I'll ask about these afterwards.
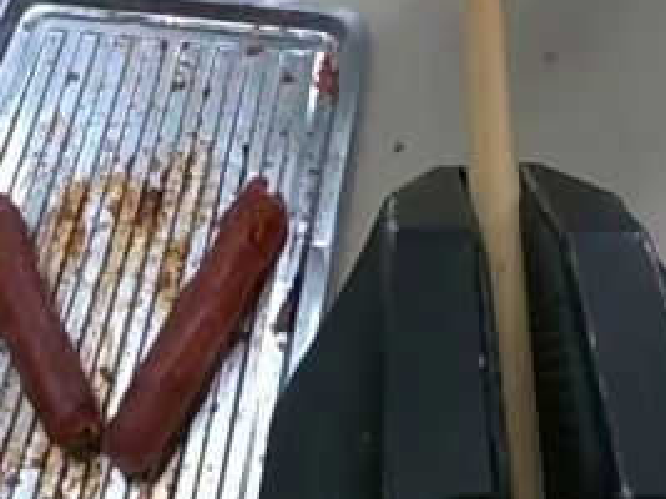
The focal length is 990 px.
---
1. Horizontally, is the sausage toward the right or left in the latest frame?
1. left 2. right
1
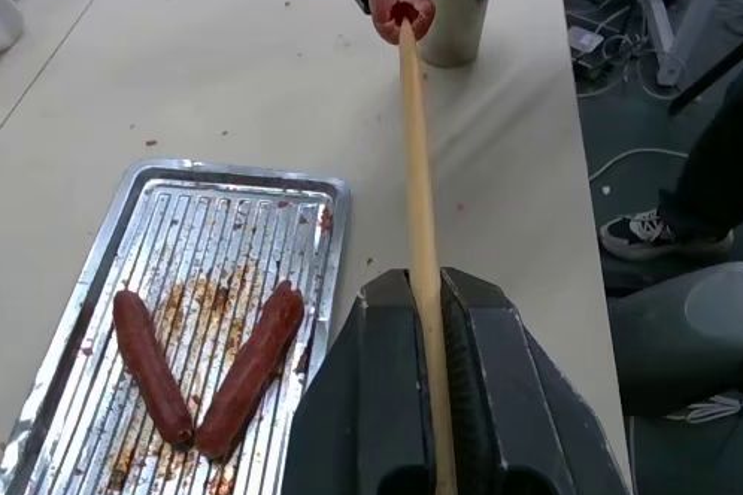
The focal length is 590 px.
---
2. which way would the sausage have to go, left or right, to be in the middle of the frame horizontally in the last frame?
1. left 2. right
2
